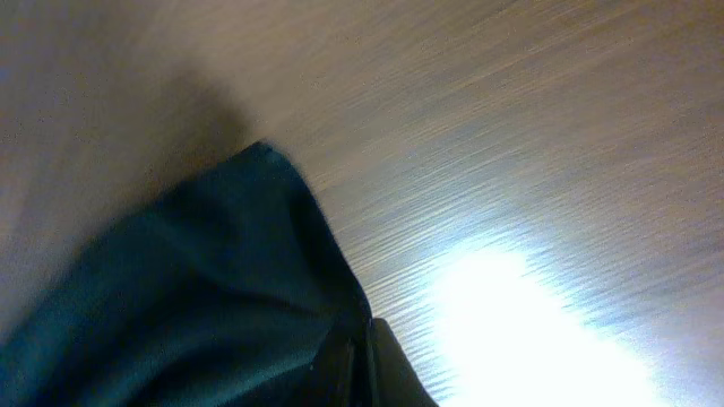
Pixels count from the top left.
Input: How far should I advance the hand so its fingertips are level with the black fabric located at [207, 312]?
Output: 2.1 in.
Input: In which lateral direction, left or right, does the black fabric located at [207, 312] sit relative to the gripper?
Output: Left.
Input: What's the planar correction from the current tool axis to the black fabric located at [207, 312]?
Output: Left: 2.6 in, down: 1.5 in.
